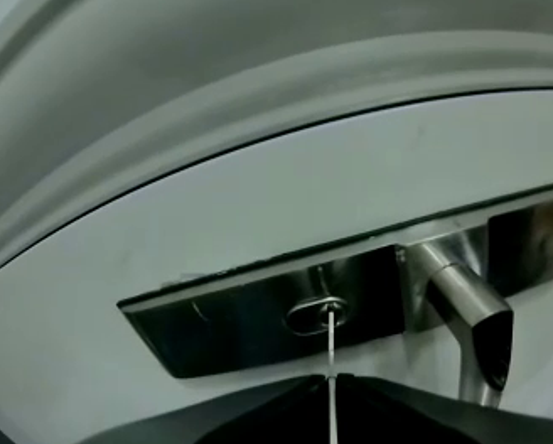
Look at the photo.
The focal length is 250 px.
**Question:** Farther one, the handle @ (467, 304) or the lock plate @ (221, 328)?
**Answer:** the lock plate

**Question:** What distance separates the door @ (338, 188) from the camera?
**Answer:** 0.121 m

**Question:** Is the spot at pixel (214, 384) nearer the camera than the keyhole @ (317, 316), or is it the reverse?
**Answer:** the keyhole @ (317, 316)

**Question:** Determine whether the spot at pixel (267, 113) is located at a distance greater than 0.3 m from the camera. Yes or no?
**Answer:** no

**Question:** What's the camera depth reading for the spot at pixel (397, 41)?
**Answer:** 0.098 m

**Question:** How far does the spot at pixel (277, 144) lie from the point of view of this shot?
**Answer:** 0.119 m

